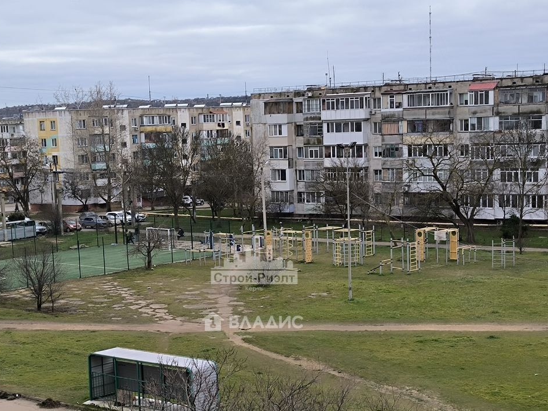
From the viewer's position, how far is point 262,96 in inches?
2682

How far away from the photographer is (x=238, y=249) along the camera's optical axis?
151 feet

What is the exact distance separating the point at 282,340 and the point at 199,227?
3803 centimetres

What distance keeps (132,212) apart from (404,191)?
75.0ft

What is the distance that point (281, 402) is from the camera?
13.8 m

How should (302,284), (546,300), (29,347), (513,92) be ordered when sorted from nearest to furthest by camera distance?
(29,347) < (546,300) < (302,284) < (513,92)

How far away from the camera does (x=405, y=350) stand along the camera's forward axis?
23.3m

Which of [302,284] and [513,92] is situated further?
[513,92]

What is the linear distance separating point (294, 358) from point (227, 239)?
918 inches

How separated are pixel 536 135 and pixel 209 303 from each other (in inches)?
1324

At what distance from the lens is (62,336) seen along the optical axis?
26.3 meters

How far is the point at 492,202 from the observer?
56.8 m

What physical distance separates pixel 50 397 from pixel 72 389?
87 centimetres

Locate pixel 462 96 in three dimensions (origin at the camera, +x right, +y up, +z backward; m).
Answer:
(14.83, 8.56, -58.86)

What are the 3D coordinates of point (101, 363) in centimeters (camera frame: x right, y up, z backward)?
(-449, -412, -1915)

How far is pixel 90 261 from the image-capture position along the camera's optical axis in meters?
45.0

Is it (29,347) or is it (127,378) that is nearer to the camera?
(127,378)

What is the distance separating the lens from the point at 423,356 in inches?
886

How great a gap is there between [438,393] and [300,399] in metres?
6.15

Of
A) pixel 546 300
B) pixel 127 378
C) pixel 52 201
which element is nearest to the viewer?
pixel 127 378

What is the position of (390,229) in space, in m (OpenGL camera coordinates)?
(7.62, -1.57, -48.79)

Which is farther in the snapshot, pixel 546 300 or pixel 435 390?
pixel 546 300

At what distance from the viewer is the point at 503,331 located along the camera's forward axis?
25.7 meters
